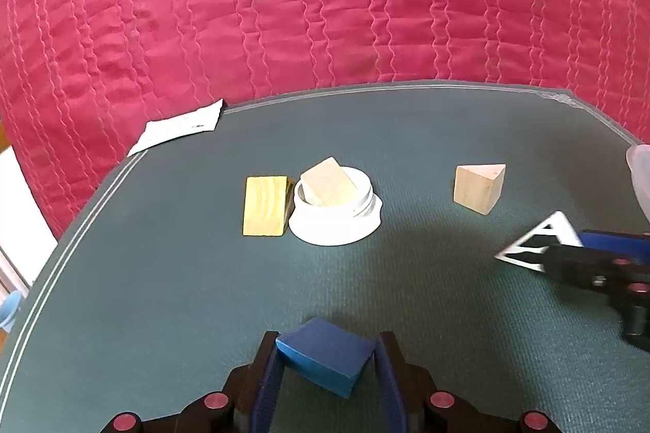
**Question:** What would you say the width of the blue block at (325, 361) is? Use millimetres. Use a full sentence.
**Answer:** Measured across, the blue block at (325, 361) comes to 30 mm.

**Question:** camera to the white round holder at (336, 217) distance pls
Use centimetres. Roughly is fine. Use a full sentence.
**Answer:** Measured from the camera, the white round holder at (336, 217) is 19 cm away.

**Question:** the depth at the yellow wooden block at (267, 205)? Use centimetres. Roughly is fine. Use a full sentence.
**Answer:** From where the picture was taken, the yellow wooden block at (267, 205) is about 21 cm away.

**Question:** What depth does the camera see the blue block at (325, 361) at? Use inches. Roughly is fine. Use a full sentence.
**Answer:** The blue block at (325, 361) sits 4 in from the camera.

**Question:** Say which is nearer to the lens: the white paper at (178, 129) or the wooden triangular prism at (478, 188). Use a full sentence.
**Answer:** For the white paper at (178, 129) versus the wooden triangular prism at (478, 188), closer to the camera is the wooden triangular prism.

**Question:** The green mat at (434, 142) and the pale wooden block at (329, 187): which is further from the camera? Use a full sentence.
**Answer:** Out of the green mat at (434, 142) and the pale wooden block at (329, 187), the one further from the camera is the green mat.

